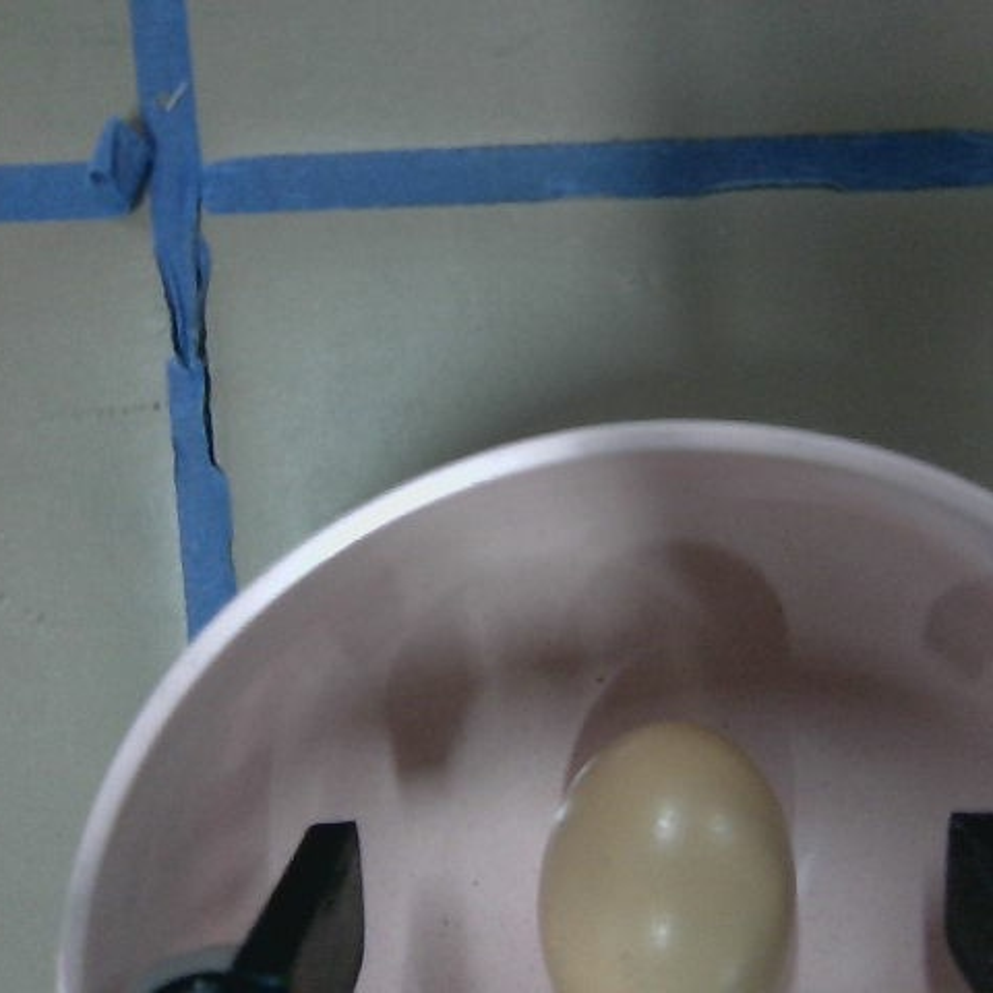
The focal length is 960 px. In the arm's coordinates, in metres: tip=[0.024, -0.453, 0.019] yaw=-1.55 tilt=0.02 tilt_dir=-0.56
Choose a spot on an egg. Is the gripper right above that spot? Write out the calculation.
Egg: pixel (665, 874)
Going straight down, the gripper lands at: (646, 844)
Gap right in the picture ≈ 0.002 m
Gap up in the picture ≈ 0.000 m
Picture right, in the arm's axes = (cos(yaw), sin(yaw)) = (cos(-1.55), sin(-1.55)) = (0.021, -1.000)
Picture up, in the arm's axes = (-sin(yaw), cos(yaw)) = (1.000, 0.021)
Move = gap right × picture right + gap up × picture up = 0.002 × (0.021, -1.000) + 0.000 × (1.000, 0.021) = (0.000, -0.002) m
New position = tip + move = (0.024, -0.453) + (0.000, -0.002) = (0.024, -0.455) m
Length of the move = √(0.000² + (-0.002)²) = 0.002 m
Lined up (within 0.02 m)? 0.002 < 0.02, so yes
